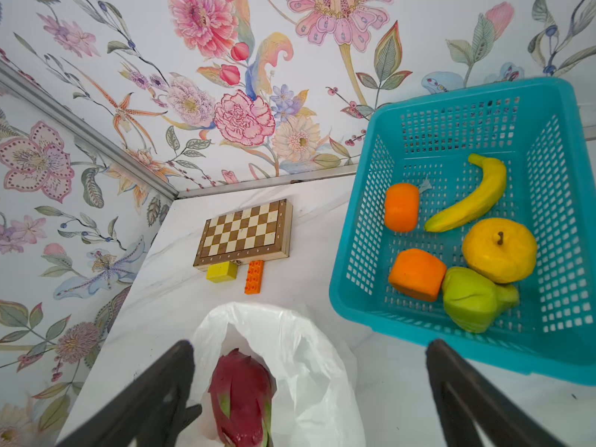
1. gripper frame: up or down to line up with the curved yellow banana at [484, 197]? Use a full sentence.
In the gripper frame, the vertical direction toward the curved yellow banana at [484, 197] is down.
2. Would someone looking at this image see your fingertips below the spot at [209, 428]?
No.
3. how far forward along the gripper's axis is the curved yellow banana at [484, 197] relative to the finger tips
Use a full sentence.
Ignoring sideways offset, the curved yellow banana at [484, 197] is ahead of the fingertips along the gripper's pointing direction by 27.2 cm.
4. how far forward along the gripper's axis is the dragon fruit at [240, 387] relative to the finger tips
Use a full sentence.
Ignoring sideways offset, the dragon fruit at [240, 387] is ahead of the fingertips along the gripper's pointing direction by 14.9 cm.
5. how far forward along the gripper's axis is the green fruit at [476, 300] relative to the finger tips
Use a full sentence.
Ignoring sideways offset, the green fruit at [476, 300] is ahead of the fingertips along the gripper's pointing direction by 14.8 cm.
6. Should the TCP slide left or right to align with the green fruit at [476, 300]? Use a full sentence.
Horizontally, the green fruit at [476, 300] is offset from the gripper to the right.
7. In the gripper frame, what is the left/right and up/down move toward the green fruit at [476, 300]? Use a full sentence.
To center the green fruit at [476, 300] on the tool axis, the gripper moves 19.7 cm right and 12.5 cm down.
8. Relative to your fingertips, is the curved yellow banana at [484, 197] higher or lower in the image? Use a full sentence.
In the image, the curved yellow banana at [484, 197] appears higher than the fingertips.
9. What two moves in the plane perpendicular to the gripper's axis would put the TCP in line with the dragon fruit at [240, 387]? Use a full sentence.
In the end effector's frame, pointing the fingers straight at the dragon fruit at [240, 387] calls for a shift of 9.0 cm left and 27.7 cm down.
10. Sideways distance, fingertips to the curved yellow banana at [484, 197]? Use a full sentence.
The sideways correction needed to align the end effector with the curved yellow banana at [484, 197] is 26.5 cm right.
